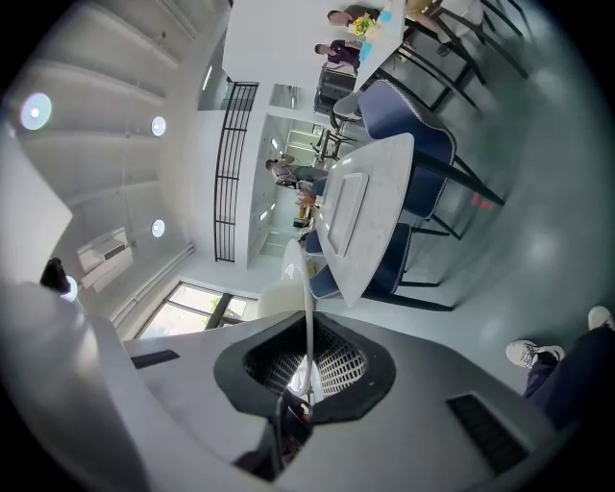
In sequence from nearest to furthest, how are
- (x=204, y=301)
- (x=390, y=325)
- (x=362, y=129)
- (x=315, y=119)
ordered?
(x=390, y=325) < (x=362, y=129) < (x=315, y=119) < (x=204, y=301)

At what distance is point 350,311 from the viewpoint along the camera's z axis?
1.999 m

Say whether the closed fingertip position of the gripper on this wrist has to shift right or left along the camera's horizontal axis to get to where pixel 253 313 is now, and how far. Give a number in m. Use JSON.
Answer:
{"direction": "left", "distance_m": 1.735}

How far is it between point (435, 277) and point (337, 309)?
75.92 inches

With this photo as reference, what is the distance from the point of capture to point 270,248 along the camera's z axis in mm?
6755

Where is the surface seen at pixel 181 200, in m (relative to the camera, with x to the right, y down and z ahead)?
(-4.551, -1.462, 4.025)

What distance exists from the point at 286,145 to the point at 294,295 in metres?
6.622

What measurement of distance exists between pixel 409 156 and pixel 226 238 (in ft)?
18.717

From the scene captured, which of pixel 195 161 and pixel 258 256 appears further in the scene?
pixel 258 256

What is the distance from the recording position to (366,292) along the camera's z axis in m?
0.529

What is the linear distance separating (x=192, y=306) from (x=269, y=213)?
196.63 inches

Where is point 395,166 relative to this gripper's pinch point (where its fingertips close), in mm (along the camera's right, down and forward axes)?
(265, -280, 267)

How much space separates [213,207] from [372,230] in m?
5.356

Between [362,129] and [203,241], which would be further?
[203,241]

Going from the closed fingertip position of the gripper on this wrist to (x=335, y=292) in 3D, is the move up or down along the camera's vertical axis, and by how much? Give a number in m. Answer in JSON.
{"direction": "down", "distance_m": 0.182}

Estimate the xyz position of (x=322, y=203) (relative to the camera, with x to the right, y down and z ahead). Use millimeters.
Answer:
(113, -356, 1310)

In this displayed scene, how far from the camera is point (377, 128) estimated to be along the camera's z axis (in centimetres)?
60.3

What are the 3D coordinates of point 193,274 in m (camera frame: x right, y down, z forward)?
(-4.070, 1.141, 4.215)

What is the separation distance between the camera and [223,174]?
13.084ft

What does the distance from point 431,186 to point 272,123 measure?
17.165ft

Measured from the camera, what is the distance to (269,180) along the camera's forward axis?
18.096ft

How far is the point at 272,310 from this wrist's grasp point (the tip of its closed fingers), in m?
0.029

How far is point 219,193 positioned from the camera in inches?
166.49

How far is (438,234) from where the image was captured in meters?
0.722

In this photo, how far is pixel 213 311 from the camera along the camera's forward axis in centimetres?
357.0

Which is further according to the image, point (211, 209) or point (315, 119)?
point (211, 209)

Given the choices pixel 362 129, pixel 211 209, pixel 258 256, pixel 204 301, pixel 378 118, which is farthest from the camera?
pixel 258 256
